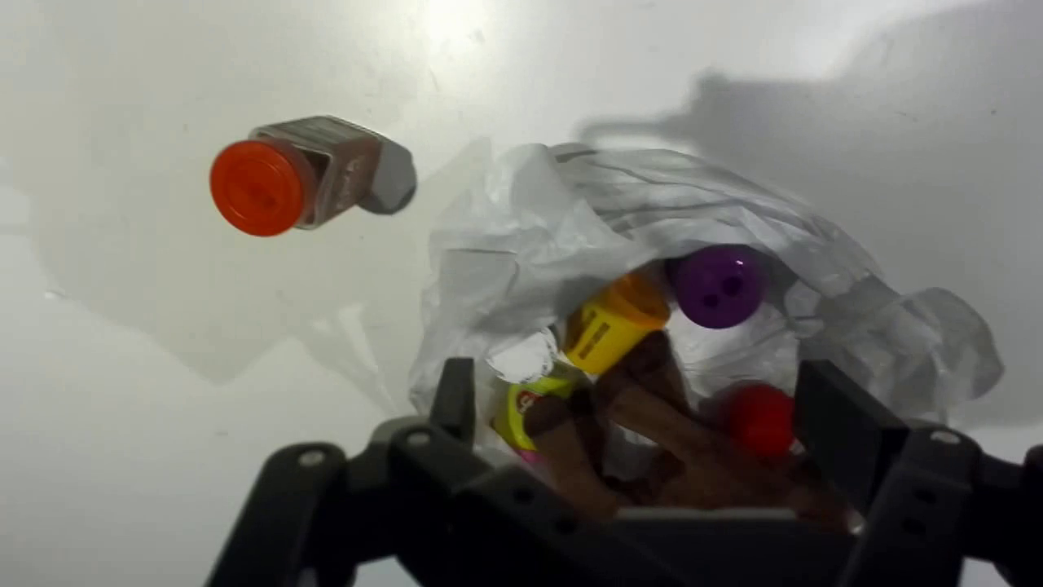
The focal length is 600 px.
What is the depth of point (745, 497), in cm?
33.9
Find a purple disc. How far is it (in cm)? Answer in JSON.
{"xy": [715, 275], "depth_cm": 30.9}
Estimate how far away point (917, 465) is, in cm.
10.2
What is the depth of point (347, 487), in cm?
10.8
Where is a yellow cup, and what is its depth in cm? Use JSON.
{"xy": [624, 312], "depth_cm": 33.2}
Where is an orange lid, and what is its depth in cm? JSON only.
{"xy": [262, 176], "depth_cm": 26.3}
